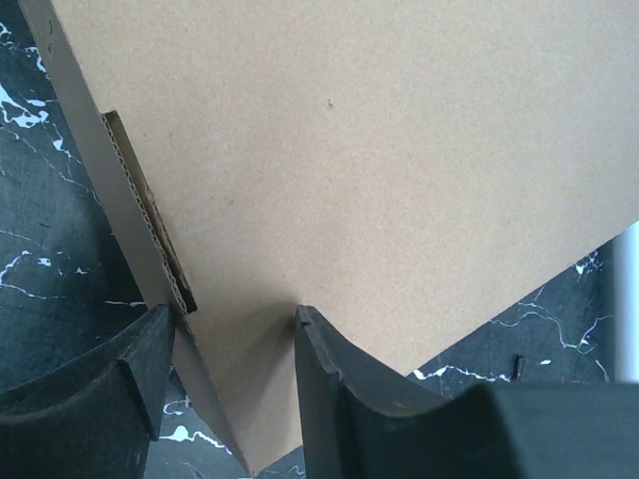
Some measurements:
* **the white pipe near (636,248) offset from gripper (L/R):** 26 cm to the right.
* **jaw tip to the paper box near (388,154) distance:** 8 cm.
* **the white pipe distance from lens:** 30 cm.
